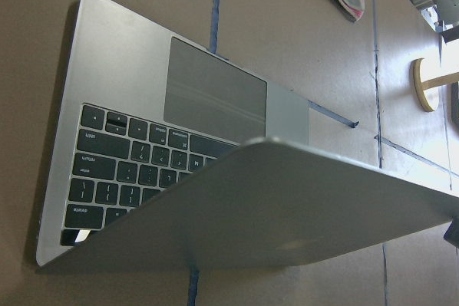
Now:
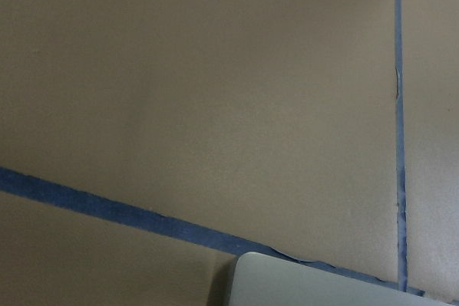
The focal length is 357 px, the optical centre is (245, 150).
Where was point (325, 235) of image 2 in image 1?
[153, 5]
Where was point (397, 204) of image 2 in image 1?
[211, 1]
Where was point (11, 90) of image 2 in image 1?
out of view
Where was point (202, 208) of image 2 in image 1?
out of view
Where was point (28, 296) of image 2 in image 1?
out of view
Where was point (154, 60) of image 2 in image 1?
out of view
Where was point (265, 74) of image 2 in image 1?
out of view
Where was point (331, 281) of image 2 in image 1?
[155, 28]
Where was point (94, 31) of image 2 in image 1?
out of view
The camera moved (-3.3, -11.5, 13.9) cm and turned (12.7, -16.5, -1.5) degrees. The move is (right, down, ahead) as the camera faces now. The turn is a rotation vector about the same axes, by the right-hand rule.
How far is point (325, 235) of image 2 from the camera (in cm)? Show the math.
Match in image 1: (153, 5)
Lens distortion: small
With the camera's turn undone = (153, 5) rotated by (-12.7, 16.5, 1.5) degrees = (263, 93)
Parallax in y = 93 − 235 = -142 px
Pixels from centre = 93 − 150 = -57 px
Depth = (focal length × move down − pixels from centre × move ahead) ÷ parallax = (357 × (-11.5) − (-57) × 13.9) ÷ (-142) = (-4105.5 − (-792.3)) ÷ (-142) = -3313.2 ÷ (-142) = 23.3 cm
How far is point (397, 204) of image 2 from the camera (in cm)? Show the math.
Match in image 1: (211, 1)
Lens distortion: small
With the camera's turn undone = (211, 1) rotated by (-12.7, 16.5, 1.5) degrees = (317, 87)
Parallax in y = 87 − 204 = -117 px
Pixels from centre = 87 − 150 = -63 px
Depth = (focal length × move down − pixels from centre × move ahead) ÷ parallax = (357 × (-11.5) − (-63) × 13.9) ÷ (-117) = (-4105.5 − (-875.7)) ÷ (-117) = -3229.8 ÷ (-117) = 27.6 cm
